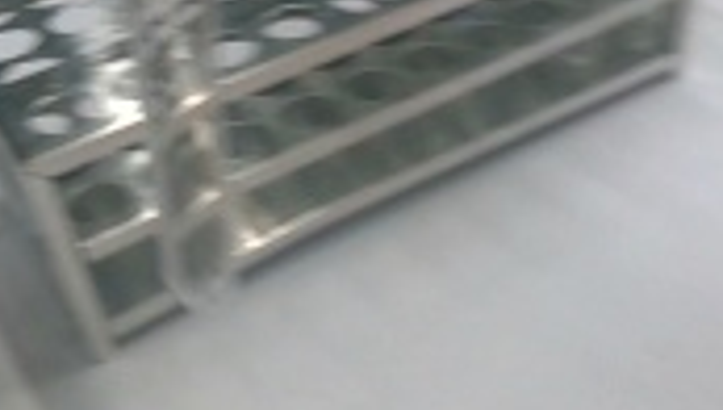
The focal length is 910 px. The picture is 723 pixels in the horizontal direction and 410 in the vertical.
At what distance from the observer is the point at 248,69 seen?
9.73 inches

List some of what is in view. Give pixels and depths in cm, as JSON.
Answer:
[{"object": "held tube", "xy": [173, 56], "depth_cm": 14.7}, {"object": "steel rack", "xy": [328, 39], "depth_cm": 25.7}]

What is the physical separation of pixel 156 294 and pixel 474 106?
123mm

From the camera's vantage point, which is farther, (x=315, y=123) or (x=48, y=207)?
(x=315, y=123)

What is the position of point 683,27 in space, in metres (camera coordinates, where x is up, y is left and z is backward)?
(0.064, -0.117, -0.344)

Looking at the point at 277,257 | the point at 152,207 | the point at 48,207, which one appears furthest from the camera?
the point at 277,257

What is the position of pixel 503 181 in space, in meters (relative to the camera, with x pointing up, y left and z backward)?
(0.007, -0.048, -0.317)

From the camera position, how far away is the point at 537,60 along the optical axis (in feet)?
1.062

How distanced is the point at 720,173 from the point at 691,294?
0.062 metres

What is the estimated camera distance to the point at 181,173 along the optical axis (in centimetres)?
14.7

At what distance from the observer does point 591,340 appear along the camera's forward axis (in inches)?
10.17

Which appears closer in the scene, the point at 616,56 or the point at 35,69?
the point at 35,69

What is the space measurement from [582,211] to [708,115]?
0.073 meters

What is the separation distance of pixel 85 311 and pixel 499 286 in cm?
12.2

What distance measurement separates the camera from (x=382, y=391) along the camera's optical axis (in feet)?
0.814

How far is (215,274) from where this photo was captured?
0.161m

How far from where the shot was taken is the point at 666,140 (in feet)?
1.080

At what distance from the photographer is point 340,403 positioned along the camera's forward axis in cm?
24.6
